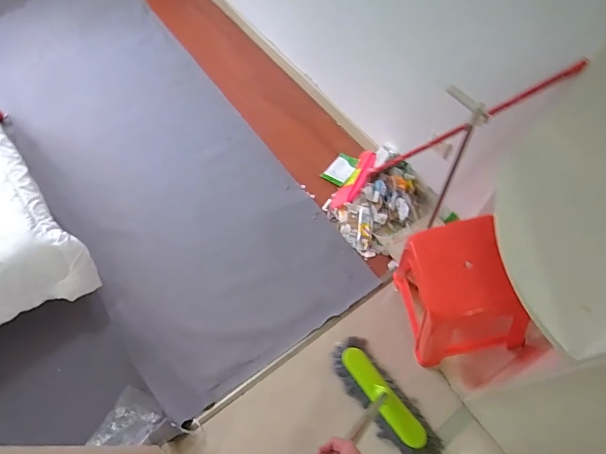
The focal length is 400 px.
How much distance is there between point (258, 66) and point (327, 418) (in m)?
1.806

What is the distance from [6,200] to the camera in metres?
1.357

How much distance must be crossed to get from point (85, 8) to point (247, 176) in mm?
1414

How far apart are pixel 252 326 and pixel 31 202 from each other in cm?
88.6

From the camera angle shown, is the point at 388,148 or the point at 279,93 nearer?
the point at 388,148

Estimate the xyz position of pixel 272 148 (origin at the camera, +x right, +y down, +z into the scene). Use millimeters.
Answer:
(-151, -389, 1976)

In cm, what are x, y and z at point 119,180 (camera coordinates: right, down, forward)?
(-86.8, -22.0, 188.9)

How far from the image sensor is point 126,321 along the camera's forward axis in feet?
5.217

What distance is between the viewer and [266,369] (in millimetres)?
1437

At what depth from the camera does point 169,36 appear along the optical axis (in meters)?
2.170

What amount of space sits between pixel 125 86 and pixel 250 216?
0.997 meters

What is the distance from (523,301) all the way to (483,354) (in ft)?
1.713

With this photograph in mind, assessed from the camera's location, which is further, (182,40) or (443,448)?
(182,40)

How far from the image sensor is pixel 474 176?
4.792 ft

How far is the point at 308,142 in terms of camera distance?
199.4cm

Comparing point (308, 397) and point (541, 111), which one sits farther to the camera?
point (308, 397)

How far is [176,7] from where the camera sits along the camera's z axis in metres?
2.315

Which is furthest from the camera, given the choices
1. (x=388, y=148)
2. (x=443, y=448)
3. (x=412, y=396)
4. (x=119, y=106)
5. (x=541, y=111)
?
(x=119, y=106)

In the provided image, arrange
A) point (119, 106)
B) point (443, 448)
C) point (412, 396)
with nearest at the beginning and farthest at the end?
point (443, 448)
point (412, 396)
point (119, 106)

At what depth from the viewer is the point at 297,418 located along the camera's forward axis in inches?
51.97

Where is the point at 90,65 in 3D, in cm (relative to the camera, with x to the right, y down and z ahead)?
(-110.6, -84.0, 207.1)

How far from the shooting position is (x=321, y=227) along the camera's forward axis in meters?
1.588

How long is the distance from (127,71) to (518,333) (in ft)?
6.977
